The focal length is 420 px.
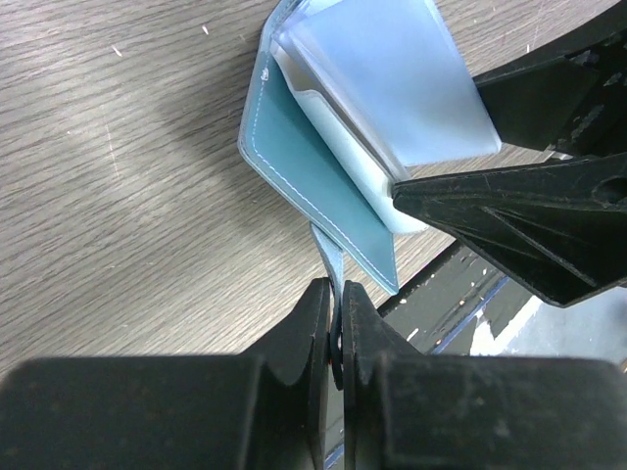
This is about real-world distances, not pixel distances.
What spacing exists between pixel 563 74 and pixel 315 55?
0.10 meters

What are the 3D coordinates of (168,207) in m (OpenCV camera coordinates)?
(-0.057, -0.011, 0.173)

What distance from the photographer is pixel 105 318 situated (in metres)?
0.17

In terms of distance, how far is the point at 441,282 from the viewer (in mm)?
296

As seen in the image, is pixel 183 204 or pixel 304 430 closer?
pixel 304 430

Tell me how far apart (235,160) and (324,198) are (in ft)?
0.17

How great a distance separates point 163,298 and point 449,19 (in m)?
0.22

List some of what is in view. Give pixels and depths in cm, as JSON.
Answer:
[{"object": "strap", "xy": [327, 257], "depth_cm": 14.9}]

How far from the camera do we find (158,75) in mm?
161

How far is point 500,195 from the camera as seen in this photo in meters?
0.14

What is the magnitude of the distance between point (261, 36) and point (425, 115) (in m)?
0.07

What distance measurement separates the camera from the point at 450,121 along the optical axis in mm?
174

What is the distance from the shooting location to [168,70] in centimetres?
16.2

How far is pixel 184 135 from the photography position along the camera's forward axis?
6.73 inches

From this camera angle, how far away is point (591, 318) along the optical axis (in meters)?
0.50

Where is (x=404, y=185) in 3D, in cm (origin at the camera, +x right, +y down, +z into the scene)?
(3.6, -2.0, 16.7)

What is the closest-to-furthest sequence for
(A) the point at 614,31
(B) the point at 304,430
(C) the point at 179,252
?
(B) the point at 304,430 → (A) the point at 614,31 → (C) the point at 179,252

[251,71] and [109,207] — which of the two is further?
[251,71]
